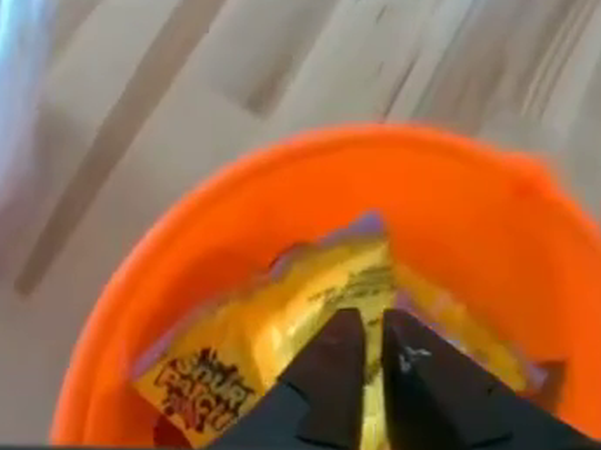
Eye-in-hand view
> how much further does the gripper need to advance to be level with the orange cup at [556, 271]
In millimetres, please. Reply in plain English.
The approach depth from the fingertips to the orange cup at [556, 271] is about 48mm.
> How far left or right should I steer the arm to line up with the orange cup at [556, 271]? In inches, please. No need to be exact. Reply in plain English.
Measured left/right from the fingertips, the orange cup at [556, 271] sits 2in right.
